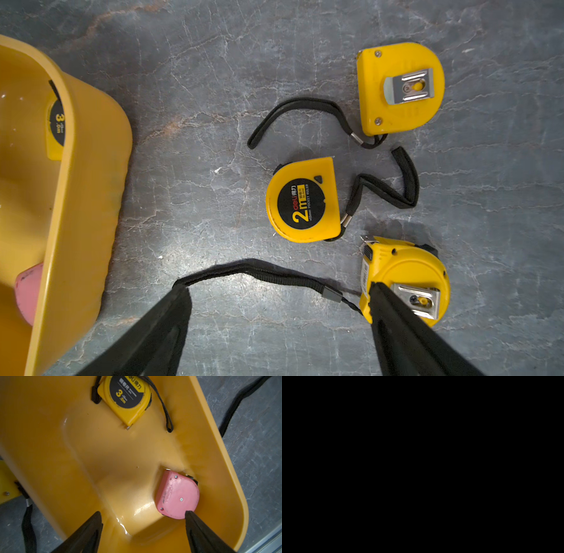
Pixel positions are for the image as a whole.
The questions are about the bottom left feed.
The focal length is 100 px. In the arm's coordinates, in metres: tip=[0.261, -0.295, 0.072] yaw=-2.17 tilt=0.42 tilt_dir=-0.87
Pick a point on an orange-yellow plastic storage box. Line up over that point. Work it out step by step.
Orange-yellow plastic storage box: at (106, 452)
Going straight down, the gripper lands at: (138, 494)
Error right in the image ~ -0.045 m
Error up in the image ~ 0.061 m
Image right, in the arm's axes = (cos(yaw), sin(yaw)) = (cos(-2.17), sin(-2.17)) = (-0.564, -0.826)
Image up, in the arm's axes = (-sin(yaw), cos(yaw)) = (0.826, -0.564)
Move = error right * image right + error up * image up = -0.045 * (-0.564, -0.826) + 0.061 * (0.826, -0.564) = (0.076, 0.003) m
Goal = tip + move = (0.261, -0.295) + (0.076, 0.003) = (0.337, -0.292) m
Length of the move = sqrt(0.076**2 + 0.003**2) = 0.076 m
Already lined up (within 0.02 m)? 0.076 >= 0.02, so no
